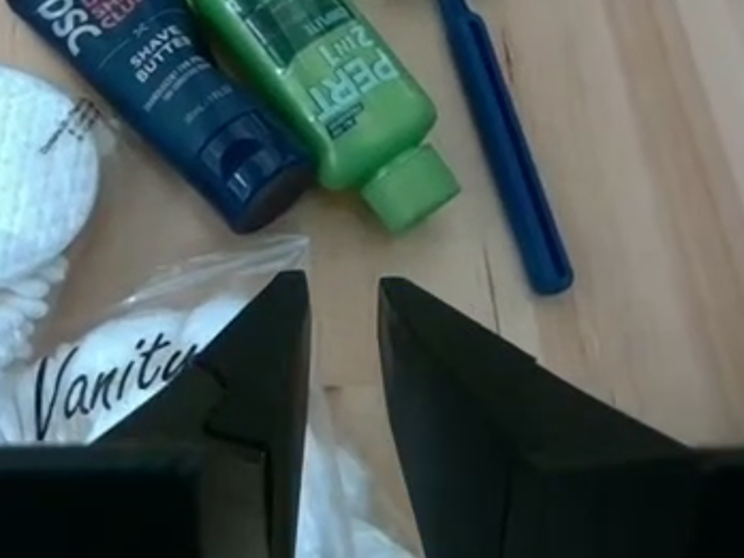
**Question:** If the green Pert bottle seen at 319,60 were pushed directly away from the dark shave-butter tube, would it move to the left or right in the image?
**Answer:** right

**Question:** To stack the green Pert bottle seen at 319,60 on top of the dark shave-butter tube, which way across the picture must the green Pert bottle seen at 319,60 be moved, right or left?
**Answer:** left

